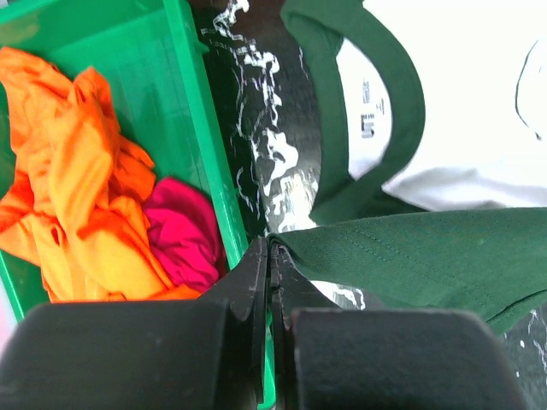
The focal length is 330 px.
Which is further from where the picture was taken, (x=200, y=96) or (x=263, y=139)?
(x=263, y=139)

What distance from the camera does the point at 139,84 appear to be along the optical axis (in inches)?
12.38

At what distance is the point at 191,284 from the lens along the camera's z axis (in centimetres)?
29.6

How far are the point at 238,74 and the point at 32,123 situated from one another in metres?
0.211

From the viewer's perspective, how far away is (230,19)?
287 millimetres

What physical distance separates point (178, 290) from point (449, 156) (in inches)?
9.95

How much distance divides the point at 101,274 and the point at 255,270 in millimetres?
227

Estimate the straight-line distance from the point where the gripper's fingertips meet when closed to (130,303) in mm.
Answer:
117

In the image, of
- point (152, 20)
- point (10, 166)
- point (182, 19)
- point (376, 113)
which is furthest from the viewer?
point (10, 166)

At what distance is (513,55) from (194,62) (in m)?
0.237

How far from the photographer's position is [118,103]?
321 millimetres

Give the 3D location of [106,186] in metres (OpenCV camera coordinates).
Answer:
(-0.138, -0.018, 0.272)

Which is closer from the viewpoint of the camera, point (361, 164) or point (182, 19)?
point (182, 19)

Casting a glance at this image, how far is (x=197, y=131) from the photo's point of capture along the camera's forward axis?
0.806 ft

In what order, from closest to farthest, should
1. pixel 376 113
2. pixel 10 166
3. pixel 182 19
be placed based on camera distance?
pixel 182 19
pixel 376 113
pixel 10 166

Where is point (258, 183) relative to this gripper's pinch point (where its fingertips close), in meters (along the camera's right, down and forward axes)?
(-0.013, -0.042, 0.160)

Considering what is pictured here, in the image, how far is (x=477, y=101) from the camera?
0.256 metres

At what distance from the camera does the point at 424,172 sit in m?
0.270

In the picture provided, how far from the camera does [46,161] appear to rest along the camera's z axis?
0.315m

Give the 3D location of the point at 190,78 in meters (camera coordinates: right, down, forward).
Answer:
(-0.061, -0.094, 0.239)

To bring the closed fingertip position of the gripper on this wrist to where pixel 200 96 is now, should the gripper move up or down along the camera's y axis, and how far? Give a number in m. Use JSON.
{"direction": "up", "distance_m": 0.100}

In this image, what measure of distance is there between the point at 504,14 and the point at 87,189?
33.6 centimetres

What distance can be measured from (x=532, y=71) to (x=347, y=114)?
0.137 meters

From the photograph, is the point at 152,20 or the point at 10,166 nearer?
the point at 152,20

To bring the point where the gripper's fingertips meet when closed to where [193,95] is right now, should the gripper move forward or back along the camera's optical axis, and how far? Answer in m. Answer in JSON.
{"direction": "forward", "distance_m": 0.092}

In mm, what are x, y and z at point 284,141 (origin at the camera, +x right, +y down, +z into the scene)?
(8, -59, 297)

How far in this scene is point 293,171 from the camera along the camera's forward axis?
30.0 cm
